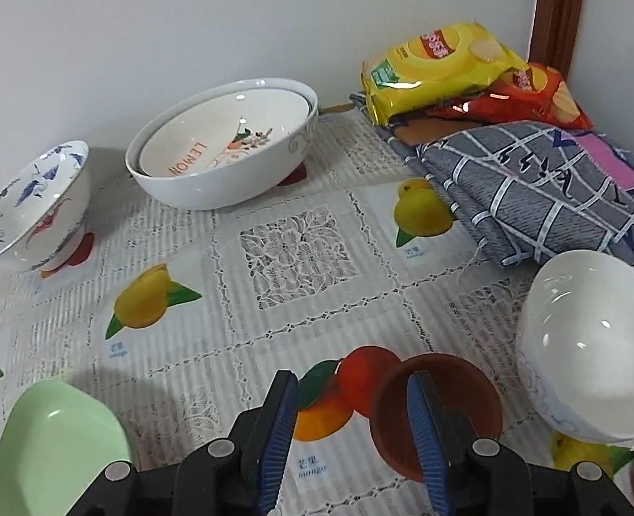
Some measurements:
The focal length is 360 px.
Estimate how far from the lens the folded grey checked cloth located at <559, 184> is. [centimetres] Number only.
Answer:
26.3
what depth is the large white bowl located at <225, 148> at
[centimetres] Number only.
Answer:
37.9
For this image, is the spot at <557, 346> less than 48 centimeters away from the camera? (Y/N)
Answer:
Y.
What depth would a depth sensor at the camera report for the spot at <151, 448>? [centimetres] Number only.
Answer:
19.2
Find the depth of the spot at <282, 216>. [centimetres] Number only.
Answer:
30.7
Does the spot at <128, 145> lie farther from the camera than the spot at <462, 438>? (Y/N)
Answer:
Y.
